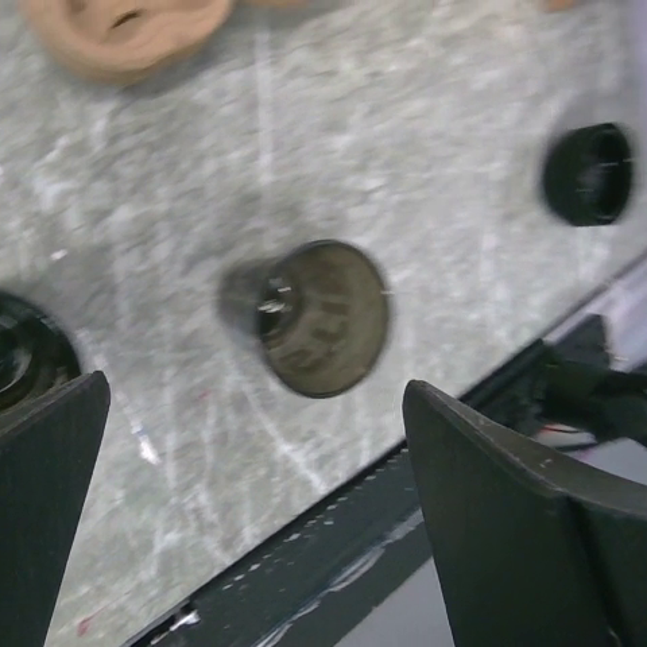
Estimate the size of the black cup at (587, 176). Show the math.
Physical size ≈ 8.5 cm
Edge pixels: (587, 127), (587, 225)
Size in the image = 225 - 127 = 98 px
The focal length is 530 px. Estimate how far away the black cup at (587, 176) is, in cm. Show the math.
Distance from the camera = focal length * physical size / size in the image = 530 * 8.5 / 98 = 46.0 cm
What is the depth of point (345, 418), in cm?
42.5
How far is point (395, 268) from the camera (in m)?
0.429
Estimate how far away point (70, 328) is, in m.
0.322
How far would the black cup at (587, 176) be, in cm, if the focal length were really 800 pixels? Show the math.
Distance from the camera = focal length * physical size / size in the image = 800 * 8.5 / 98 = 69.4 cm
